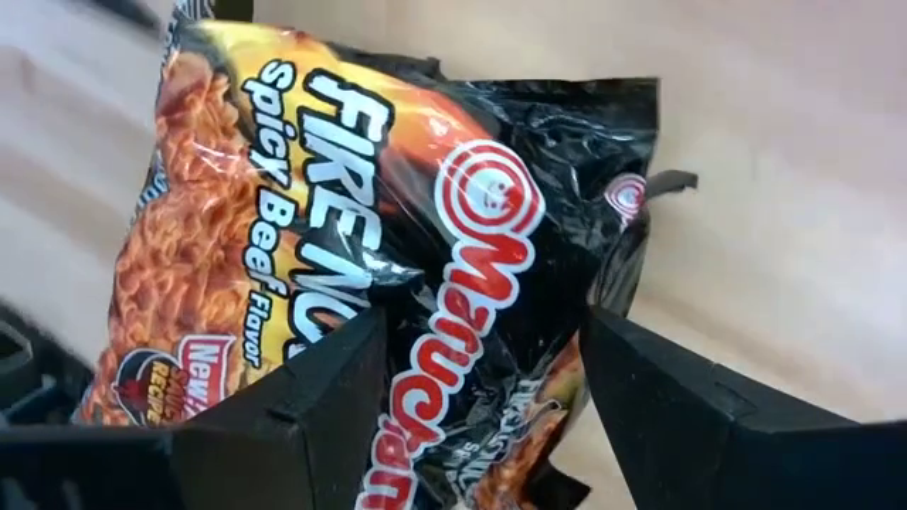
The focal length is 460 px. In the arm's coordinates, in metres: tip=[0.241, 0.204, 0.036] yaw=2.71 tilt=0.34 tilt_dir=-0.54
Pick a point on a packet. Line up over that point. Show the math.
Packet: at (363, 182)
Spot straight below the gripper: (495, 333)
Offset right in the picture ≈ -0.026 m
Offset up in the picture ≈ 0.037 m
Picture right, in the arm's axes = (cos(yaw), sin(yaw)) = (cos(2.71), sin(2.71)) = (-0.908, 0.418)
Picture up, in the arm's axes = (-sin(yaw), cos(yaw)) = (-0.418, -0.908)
Move = offset right · picture right + offset up · picture up = -0.026 · (-0.908, 0.418) + 0.037 · (-0.418, -0.908) = (0.008, -0.044) m
Goal = tip + move = (0.241, 0.204) + (0.008, -0.044) = (0.249, 0.160) m
Length of the move = √(0.008² + (-0.044)²) = 0.045 m
Lined up already (within 0.02 m)? 0.045 ≥ 0.02, so no
